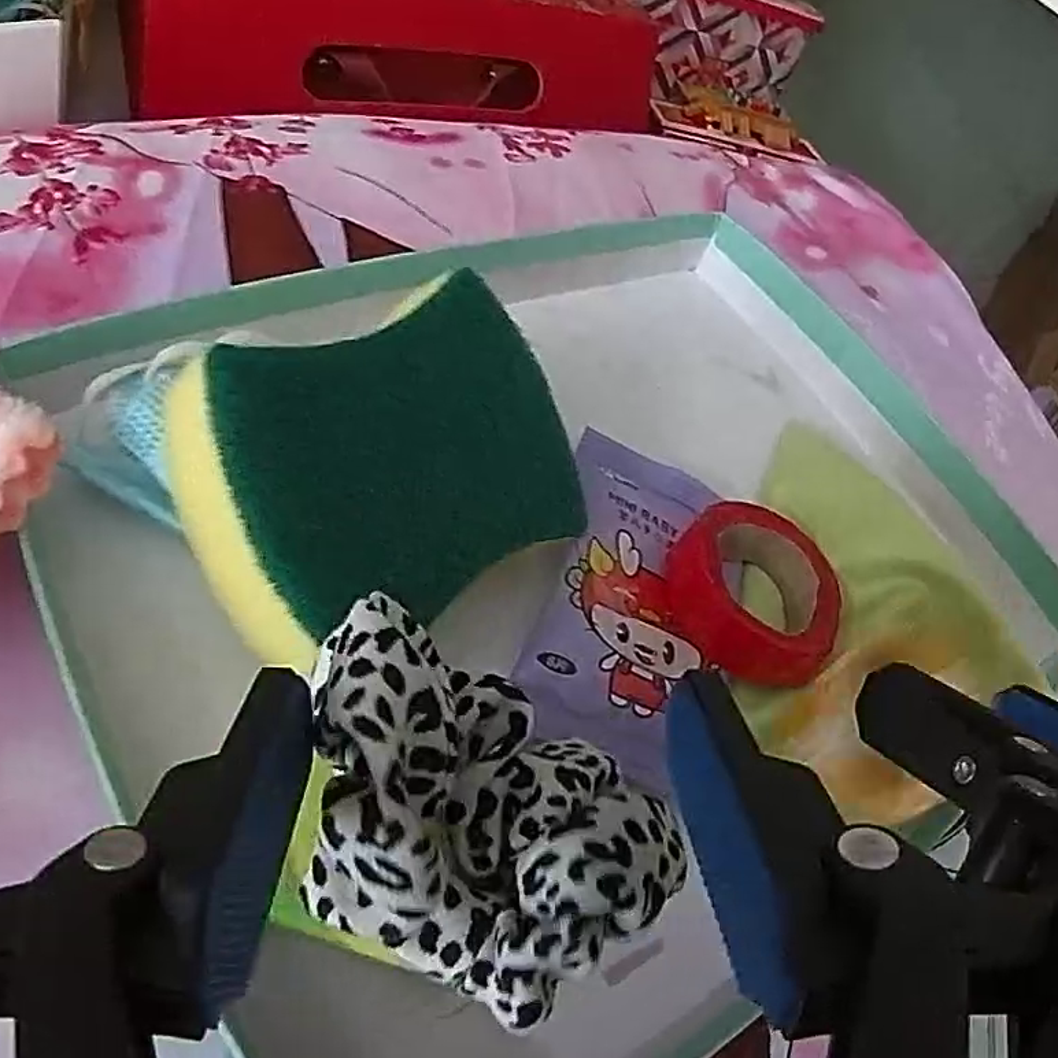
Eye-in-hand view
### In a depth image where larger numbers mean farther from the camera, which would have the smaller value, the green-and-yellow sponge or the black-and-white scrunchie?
the black-and-white scrunchie

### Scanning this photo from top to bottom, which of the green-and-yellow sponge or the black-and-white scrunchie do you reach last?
the black-and-white scrunchie

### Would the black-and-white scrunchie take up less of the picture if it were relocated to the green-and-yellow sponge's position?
yes

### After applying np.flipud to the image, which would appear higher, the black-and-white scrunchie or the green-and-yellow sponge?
the black-and-white scrunchie

